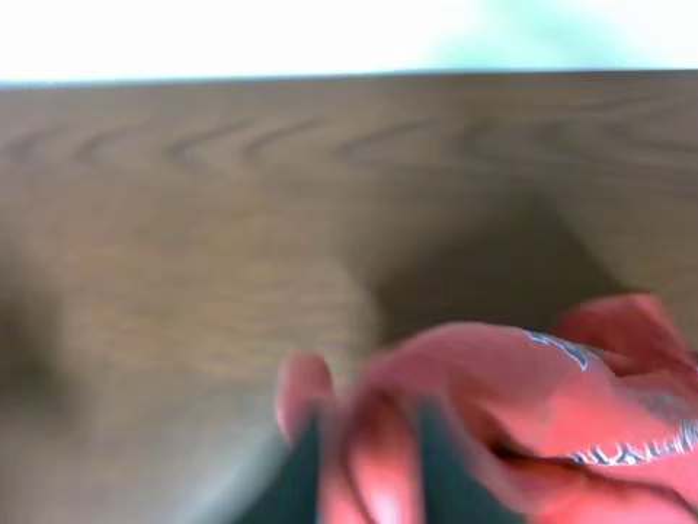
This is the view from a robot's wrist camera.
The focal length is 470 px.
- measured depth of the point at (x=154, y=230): 534 mm.
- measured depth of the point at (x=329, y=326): 482 mm.
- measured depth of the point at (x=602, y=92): 507 mm.
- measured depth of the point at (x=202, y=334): 496 mm.
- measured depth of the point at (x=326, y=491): 63 mm.
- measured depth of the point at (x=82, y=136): 577 mm.
